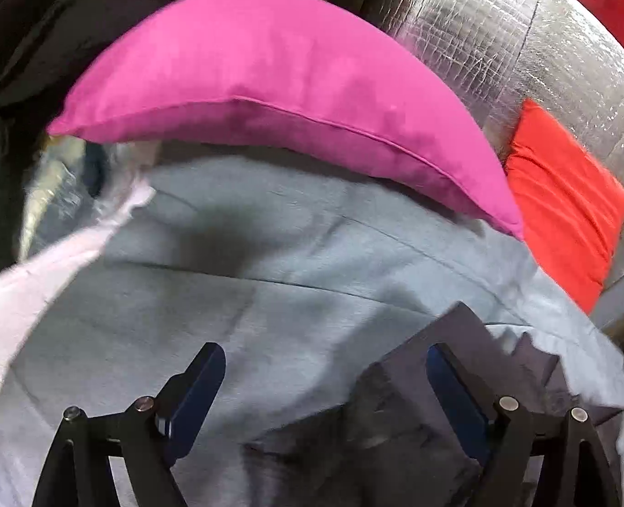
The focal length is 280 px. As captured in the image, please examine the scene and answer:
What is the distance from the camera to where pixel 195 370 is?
0.268 feet

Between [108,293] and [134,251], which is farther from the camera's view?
[134,251]

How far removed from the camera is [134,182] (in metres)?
0.26

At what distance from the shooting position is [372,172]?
0.620 ft

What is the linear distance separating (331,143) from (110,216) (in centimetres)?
24.7

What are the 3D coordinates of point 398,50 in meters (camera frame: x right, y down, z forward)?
(0.065, -0.161, 0.169)

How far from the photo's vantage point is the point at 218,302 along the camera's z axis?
219mm

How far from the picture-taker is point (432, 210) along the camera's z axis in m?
0.27

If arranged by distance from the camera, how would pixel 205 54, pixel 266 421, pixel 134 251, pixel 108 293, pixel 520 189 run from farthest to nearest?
1. pixel 520 189
2. pixel 134 251
3. pixel 108 293
4. pixel 266 421
5. pixel 205 54

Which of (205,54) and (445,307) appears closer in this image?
(205,54)

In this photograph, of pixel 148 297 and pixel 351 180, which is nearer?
pixel 148 297

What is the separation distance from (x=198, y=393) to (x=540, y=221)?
0.60 m

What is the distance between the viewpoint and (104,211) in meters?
0.23

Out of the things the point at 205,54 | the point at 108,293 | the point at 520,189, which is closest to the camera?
the point at 205,54

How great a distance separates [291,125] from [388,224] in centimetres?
14.6

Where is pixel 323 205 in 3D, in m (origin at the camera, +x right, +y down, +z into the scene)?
(0.011, -0.045, 0.257)

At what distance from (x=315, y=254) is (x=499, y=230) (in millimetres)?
178

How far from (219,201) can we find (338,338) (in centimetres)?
16.7

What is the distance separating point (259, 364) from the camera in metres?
0.20

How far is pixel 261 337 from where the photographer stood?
21.0 cm

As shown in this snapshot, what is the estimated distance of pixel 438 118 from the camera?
0.547 feet

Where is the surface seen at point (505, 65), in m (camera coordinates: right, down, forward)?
(0.425, -0.433, 0.407)

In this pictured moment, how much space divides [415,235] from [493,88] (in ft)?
1.73
